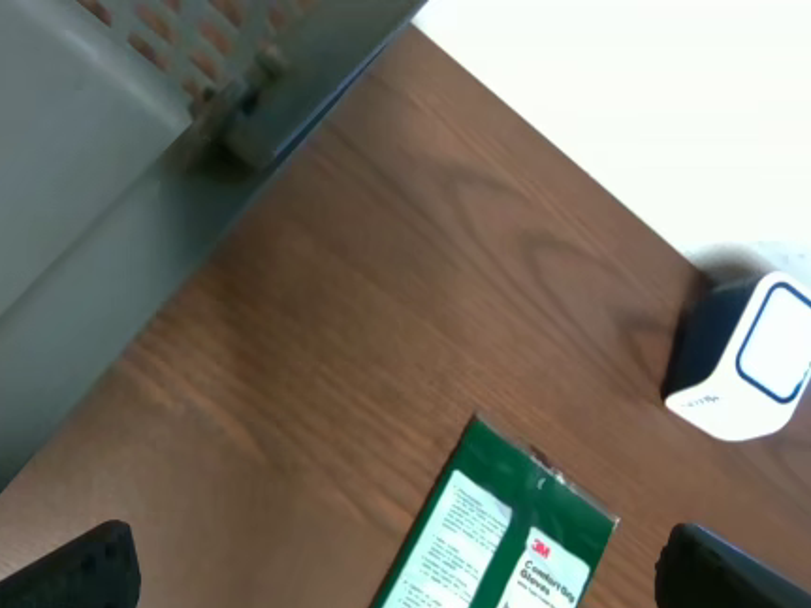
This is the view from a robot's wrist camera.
Input: The green packet at (492, 573) within 600 millimetres of the fingers' ends?
(A) Yes
(B) No
Output: A
